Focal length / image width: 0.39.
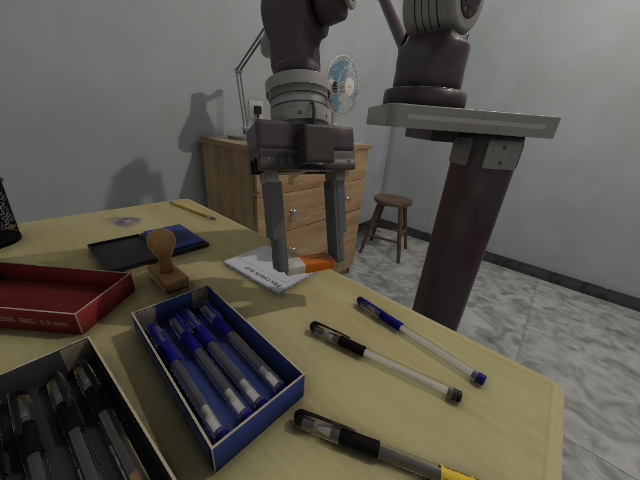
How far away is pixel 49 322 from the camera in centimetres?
26.3

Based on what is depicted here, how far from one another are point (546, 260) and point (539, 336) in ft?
2.61

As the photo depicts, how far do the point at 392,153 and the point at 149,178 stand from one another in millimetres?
2024

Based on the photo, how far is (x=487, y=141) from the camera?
0.43 meters

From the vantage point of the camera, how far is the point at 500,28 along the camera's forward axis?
5.838 feet

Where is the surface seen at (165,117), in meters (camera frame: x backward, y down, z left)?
(-1.100, -0.501, 0.632)

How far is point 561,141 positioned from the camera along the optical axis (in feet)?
5.66

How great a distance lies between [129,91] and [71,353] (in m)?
1.11

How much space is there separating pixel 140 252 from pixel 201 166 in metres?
0.96

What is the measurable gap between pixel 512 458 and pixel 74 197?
132.1cm

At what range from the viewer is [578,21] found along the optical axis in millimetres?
1550

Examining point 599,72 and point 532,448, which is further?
point 599,72

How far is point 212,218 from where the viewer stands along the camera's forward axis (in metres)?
0.58

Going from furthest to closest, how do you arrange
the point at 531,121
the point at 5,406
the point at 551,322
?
the point at 551,322
the point at 531,121
the point at 5,406

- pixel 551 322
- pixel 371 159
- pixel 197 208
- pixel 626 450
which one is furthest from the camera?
pixel 371 159

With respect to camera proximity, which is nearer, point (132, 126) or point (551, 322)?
point (132, 126)

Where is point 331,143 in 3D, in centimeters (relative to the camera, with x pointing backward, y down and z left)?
(-26.7, -9.6, -1.1)

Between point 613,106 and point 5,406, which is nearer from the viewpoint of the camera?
point 5,406

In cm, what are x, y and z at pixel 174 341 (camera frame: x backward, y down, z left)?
(-26.8, 10.1, 14.5)

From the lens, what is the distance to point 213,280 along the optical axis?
0.37 m

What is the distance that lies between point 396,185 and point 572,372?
1.79 m

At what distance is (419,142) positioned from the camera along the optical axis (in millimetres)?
2310

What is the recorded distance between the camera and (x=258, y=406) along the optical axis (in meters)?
0.20
